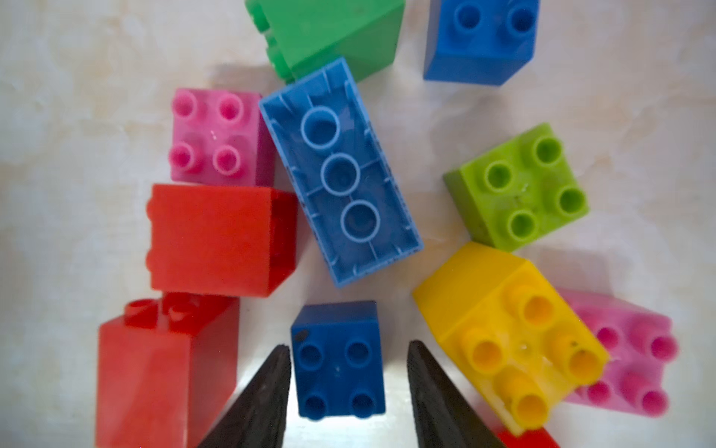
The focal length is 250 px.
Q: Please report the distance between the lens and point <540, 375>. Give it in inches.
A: 2.6 in
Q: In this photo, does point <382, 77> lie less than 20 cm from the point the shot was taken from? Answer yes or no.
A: yes
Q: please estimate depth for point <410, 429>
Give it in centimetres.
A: 10.8 cm
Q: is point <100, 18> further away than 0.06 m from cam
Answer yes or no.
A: yes
